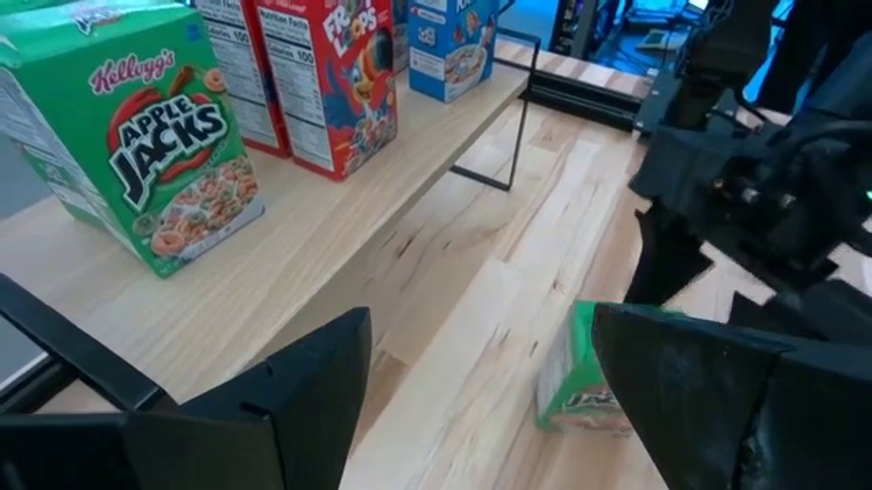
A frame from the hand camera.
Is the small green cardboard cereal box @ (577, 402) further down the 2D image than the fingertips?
yes
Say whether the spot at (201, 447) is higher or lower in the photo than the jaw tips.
lower
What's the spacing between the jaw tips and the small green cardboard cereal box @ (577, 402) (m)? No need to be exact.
0.24
